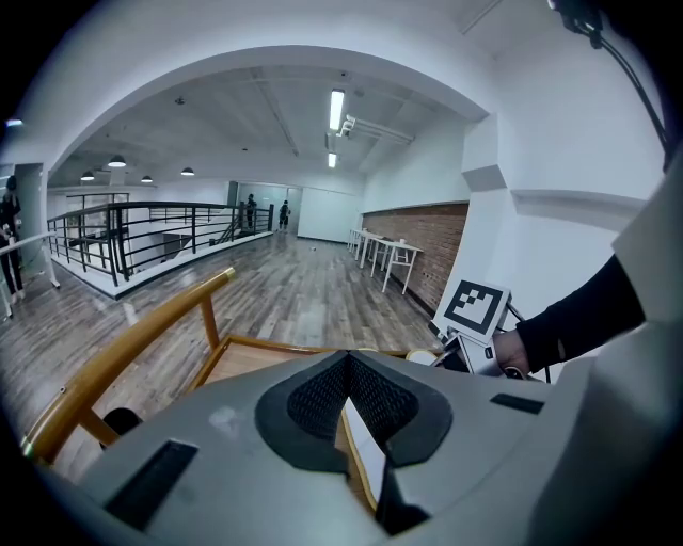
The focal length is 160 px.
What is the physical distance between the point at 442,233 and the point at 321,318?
1807 mm

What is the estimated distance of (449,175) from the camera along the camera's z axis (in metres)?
1.57

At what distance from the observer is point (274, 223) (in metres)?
4.84

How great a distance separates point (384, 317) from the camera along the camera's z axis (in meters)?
1.76

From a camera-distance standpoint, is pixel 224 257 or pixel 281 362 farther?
pixel 224 257

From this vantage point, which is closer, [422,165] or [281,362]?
[281,362]

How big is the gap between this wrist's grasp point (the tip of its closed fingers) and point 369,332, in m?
1.46

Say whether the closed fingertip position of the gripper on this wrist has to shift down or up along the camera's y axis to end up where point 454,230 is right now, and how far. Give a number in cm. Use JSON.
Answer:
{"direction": "up", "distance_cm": 55.4}

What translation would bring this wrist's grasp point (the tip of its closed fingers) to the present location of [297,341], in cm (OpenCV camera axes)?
(-38.5, 48.6, 107.2)

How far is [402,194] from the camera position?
276.9 cm

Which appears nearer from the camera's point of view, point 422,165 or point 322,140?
point 422,165

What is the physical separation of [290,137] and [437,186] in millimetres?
4083

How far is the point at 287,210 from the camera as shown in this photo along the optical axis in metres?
4.74

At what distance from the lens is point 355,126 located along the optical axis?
2.34 meters

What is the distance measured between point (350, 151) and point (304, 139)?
134.1 cm

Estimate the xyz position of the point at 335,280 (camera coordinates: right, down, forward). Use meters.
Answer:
(-0.157, 0.127, 2.565)

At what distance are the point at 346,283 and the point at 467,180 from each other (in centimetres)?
206.0

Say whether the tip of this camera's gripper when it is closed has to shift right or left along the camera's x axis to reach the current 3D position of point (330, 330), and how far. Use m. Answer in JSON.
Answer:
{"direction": "left", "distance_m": 0.144}

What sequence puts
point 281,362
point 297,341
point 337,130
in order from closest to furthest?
point 281,362 < point 297,341 < point 337,130

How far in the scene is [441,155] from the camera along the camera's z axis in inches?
67.03

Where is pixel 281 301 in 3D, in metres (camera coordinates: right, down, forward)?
(-0.707, 0.312, 1.697)

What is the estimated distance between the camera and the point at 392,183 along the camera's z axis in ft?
10.80

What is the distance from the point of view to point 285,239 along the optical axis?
5.03m

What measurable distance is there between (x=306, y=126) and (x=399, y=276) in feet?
13.43

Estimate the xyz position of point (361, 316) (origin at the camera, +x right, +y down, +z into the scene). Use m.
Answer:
(0.170, 0.467, 1.706)

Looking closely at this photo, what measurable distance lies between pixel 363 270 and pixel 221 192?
5002 mm

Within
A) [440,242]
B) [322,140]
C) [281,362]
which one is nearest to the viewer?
[281,362]
